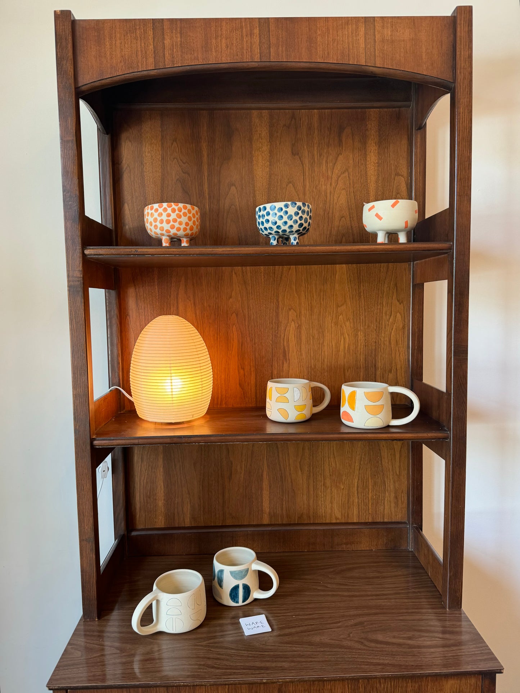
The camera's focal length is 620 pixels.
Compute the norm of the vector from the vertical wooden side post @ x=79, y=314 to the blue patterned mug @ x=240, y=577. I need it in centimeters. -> 56.4 cm
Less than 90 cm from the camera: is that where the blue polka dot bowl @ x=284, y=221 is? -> no
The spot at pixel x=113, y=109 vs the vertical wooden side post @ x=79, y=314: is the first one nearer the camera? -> no
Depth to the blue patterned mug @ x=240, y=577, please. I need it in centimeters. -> 115.3 cm
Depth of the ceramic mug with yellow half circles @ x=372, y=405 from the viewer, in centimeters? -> 115.1 cm
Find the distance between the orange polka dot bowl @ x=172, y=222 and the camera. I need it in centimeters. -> 114.0 cm
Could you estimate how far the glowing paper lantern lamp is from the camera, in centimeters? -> 117.5 cm
